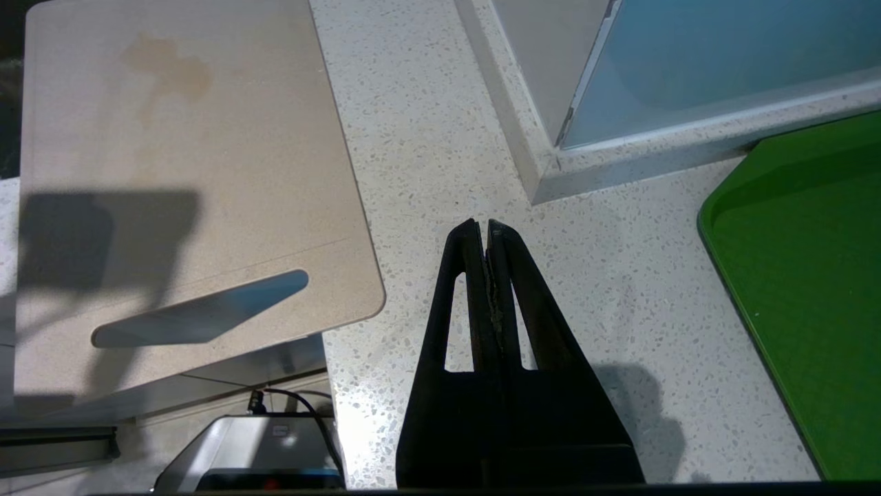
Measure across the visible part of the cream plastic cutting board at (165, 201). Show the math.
Actual size ≈ 26.8 cm
Edge pixels: (21, 201), (359, 201)
Apparent size = 359 - 21 = 338 px
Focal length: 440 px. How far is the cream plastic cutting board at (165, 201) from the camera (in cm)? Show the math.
Distance from the camera = focal length * actual size / apparent size = 440 * 26.8 / 338 = 34.9 cm
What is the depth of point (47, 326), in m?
0.312
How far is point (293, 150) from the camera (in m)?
0.357
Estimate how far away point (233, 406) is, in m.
1.090
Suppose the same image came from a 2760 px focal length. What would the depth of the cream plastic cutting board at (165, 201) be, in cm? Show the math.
Distance from the camera = focal length * actual size / apparent size = 2760 * 26.8 / 338 = 218.8 cm
